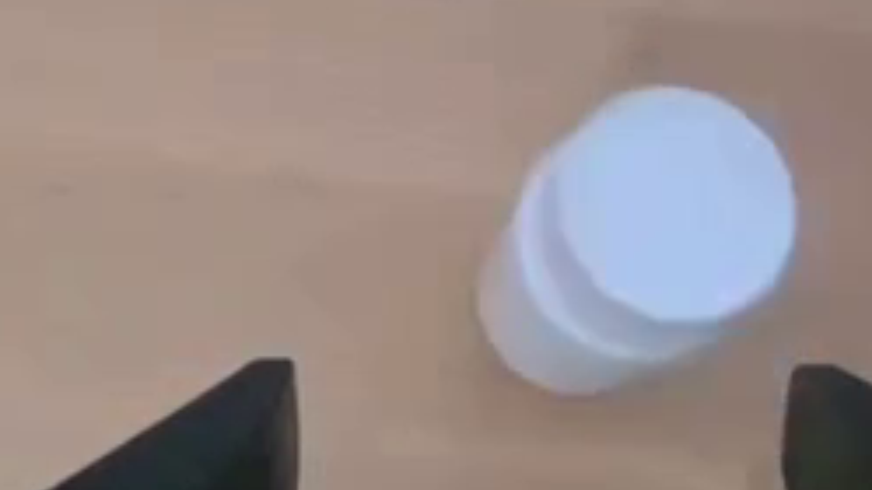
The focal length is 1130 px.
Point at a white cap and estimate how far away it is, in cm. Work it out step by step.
Location: (635, 264)
Opposite edges: (545, 158), (723, 336)
Size in pixels = sqrt((723 - 545)^2 + (336 - 158)^2) = 252 px
True size: about 3.7 cm
Distance = focal length * true size / size in pixels = 1130 * 3.7 / 252 = 16.6 cm
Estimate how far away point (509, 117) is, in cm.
24.0
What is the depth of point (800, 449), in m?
0.100
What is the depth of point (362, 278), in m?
0.229
